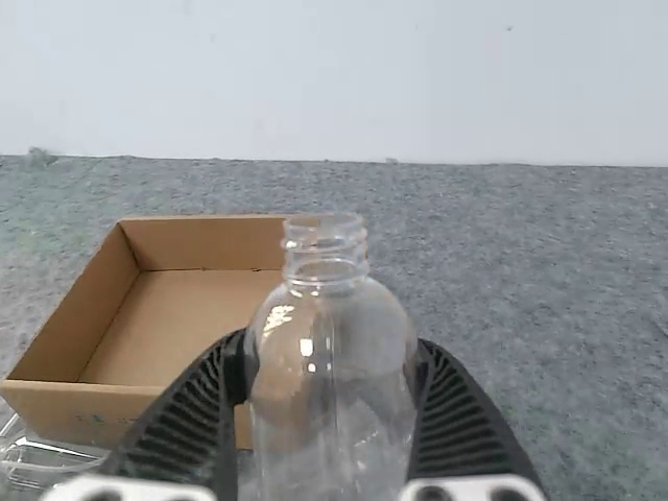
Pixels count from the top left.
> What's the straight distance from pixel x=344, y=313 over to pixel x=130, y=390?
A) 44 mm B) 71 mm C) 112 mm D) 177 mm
D
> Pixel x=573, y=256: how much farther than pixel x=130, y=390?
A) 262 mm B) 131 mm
B
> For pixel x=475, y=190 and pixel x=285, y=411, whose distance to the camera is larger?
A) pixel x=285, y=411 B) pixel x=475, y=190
B
